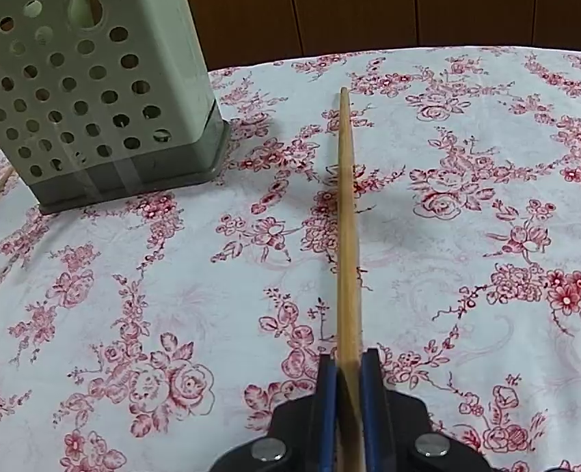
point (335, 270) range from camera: 160 mm
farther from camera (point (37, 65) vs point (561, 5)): point (561, 5)
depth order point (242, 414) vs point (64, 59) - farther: point (64, 59)
